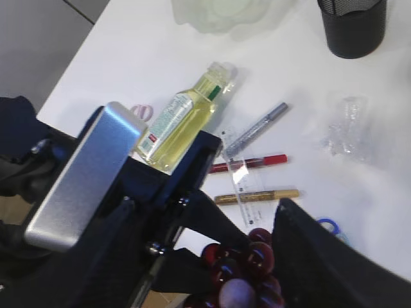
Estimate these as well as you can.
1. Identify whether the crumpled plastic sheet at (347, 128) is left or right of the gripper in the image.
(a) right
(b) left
(a)
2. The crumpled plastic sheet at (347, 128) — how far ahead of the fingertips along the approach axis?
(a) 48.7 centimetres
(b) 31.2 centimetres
(b)
